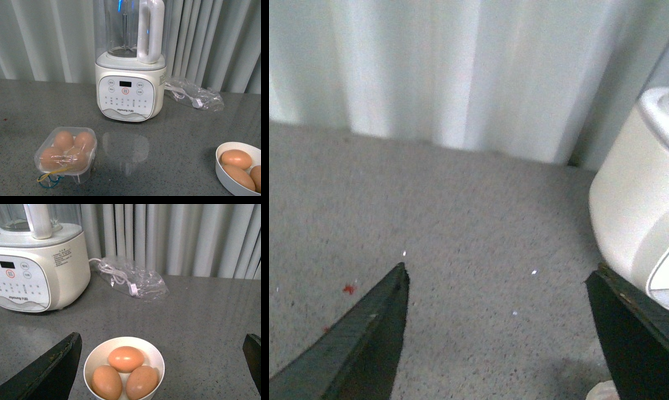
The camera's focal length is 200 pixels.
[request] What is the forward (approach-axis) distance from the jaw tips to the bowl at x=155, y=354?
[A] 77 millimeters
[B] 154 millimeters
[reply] [B]
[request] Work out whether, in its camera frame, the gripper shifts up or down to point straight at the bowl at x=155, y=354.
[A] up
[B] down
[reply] [B]
